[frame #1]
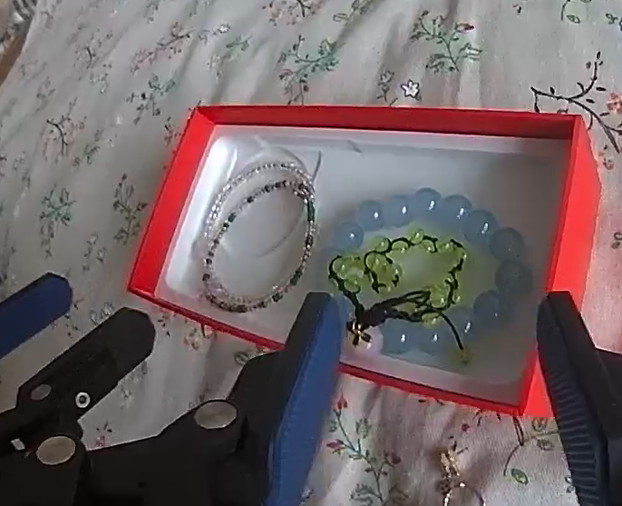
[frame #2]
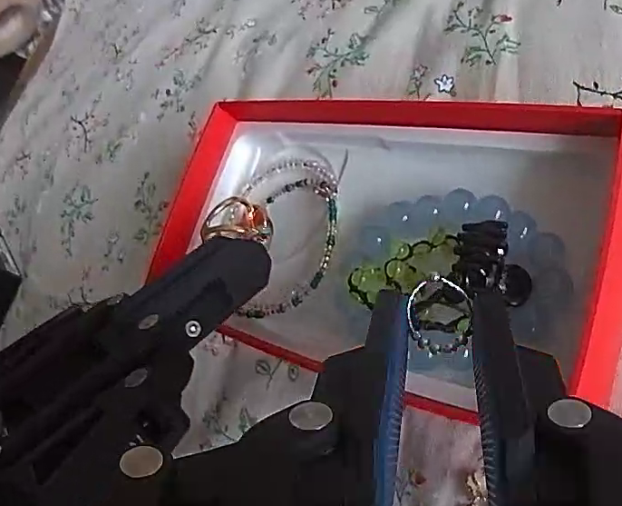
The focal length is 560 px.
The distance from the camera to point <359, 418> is 8.6 centimetres.
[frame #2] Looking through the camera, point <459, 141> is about 17.6 centimetres away.
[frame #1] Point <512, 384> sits 15.3 centimetres from the camera.
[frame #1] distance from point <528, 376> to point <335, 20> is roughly 24.8 centimetres
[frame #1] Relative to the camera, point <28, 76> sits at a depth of 53.2 centimetres.
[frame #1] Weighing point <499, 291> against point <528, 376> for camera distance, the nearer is point <528, 376>.
